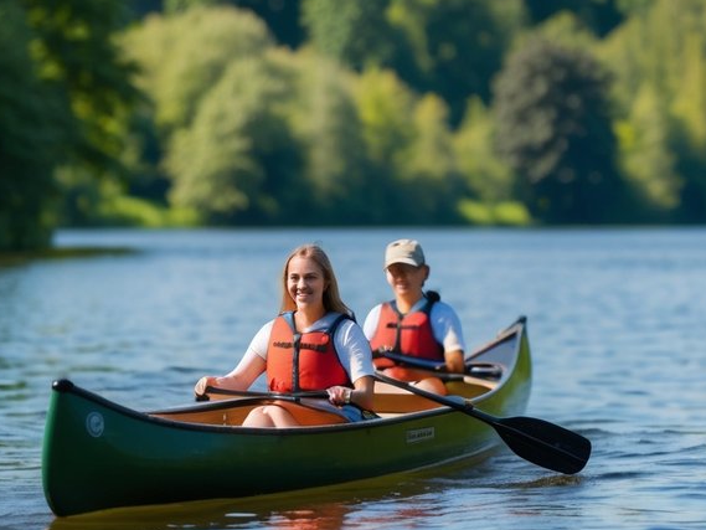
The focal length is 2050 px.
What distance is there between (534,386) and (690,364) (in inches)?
127

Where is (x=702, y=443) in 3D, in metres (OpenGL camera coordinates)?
(2.68, -1.37, -15.74)

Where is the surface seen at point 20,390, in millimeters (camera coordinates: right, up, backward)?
(-3253, -1225, -20172)

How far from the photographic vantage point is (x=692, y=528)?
37.4ft

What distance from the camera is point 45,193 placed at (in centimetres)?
5571

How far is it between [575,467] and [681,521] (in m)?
2.22

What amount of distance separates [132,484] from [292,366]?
1.93 metres

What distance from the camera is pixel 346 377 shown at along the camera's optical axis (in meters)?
13.4

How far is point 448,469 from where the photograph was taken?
14662 millimetres

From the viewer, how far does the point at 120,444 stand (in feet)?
37.6

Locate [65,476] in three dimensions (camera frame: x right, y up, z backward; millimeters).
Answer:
(-1575, -1153, -11285)

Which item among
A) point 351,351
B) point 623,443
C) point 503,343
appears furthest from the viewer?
point 503,343

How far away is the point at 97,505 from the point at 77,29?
5387 cm

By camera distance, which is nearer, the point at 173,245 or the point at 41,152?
the point at 41,152

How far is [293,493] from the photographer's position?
1296 cm

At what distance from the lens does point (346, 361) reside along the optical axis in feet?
43.6

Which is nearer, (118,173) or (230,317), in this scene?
(230,317)

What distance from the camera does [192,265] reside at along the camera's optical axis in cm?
5289

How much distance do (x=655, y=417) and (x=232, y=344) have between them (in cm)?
1025

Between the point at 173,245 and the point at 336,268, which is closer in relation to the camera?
the point at 336,268

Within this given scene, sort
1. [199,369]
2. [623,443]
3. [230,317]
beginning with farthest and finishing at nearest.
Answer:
1. [230,317]
2. [199,369]
3. [623,443]

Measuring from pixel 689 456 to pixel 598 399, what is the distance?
4.85 meters

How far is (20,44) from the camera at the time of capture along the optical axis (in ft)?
177
